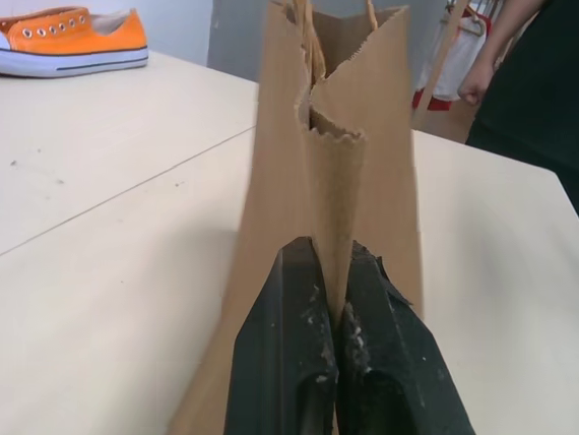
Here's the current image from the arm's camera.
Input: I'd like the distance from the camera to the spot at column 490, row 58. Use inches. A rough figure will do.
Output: That's 37 in.
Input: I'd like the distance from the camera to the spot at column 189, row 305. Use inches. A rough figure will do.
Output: That's 9 in.
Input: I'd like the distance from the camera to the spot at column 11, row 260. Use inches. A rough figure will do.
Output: That's 9 in.
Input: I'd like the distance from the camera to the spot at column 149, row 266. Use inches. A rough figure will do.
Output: That's 10 in.
